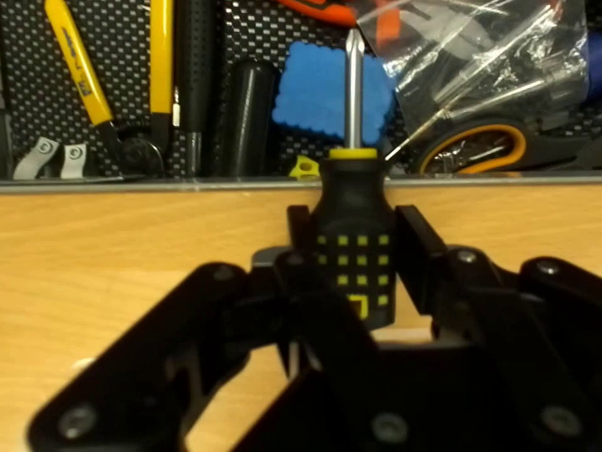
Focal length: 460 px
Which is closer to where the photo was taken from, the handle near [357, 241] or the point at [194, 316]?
The point at [194, 316]

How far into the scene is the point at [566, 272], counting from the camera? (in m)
0.123 m

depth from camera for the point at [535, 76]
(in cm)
25.7 cm

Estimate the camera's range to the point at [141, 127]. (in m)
0.288 m

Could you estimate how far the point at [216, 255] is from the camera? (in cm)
17.8 cm

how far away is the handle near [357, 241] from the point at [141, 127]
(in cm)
19.2 cm

